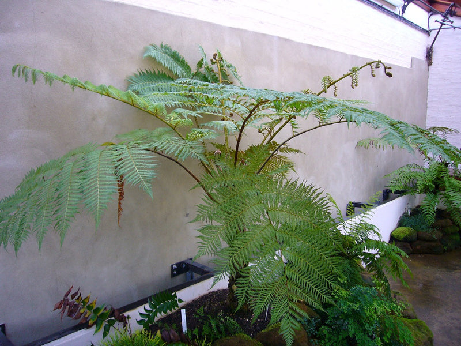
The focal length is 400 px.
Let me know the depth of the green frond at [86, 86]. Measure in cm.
180.4 cm
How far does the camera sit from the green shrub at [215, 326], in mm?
2070 mm
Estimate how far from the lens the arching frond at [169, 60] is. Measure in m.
2.341 m
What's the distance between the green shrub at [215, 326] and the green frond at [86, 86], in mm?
1350 mm
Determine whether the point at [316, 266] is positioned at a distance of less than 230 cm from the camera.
yes
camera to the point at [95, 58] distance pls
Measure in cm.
217.0 cm
